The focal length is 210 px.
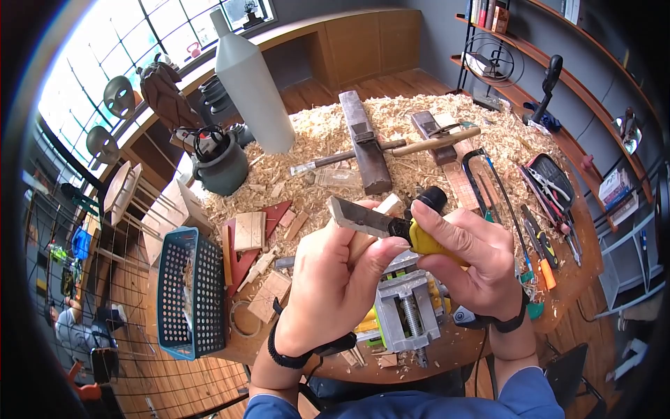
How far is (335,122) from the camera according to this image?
582mm

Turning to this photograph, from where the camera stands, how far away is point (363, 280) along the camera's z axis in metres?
0.154

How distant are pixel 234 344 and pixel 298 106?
2.107 metres

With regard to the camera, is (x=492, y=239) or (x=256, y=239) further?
(x=256, y=239)

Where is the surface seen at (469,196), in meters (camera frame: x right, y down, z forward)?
(0.289, -0.046, 0.444)

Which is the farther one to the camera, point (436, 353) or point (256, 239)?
point (256, 239)

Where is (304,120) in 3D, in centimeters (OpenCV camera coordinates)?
(-13.6, -30.3, 62.4)

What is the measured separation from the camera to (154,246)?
0.386 meters

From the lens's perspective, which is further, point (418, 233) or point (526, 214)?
point (526, 214)

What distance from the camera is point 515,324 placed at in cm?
16.9

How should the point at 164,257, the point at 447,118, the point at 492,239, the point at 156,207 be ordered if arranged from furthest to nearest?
the point at 447,118 > the point at 156,207 > the point at 164,257 > the point at 492,239

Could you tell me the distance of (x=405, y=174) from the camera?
0.485 m

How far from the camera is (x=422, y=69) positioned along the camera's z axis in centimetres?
196.7

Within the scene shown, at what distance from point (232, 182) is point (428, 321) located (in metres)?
0.528

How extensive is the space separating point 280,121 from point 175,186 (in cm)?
35.7

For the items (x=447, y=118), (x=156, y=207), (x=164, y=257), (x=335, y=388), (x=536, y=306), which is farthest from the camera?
(x=447, y=118)

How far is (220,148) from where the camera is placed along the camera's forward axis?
1.439ft

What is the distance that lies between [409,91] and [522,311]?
7.488 feet

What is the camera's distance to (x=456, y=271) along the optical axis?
6.39 inches

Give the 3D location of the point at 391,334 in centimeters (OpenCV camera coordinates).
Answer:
(6.7, 17.9, 28.4)

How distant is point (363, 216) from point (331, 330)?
0.095 m

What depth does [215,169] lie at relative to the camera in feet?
1.385

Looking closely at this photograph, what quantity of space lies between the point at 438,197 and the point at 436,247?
266 millimetres
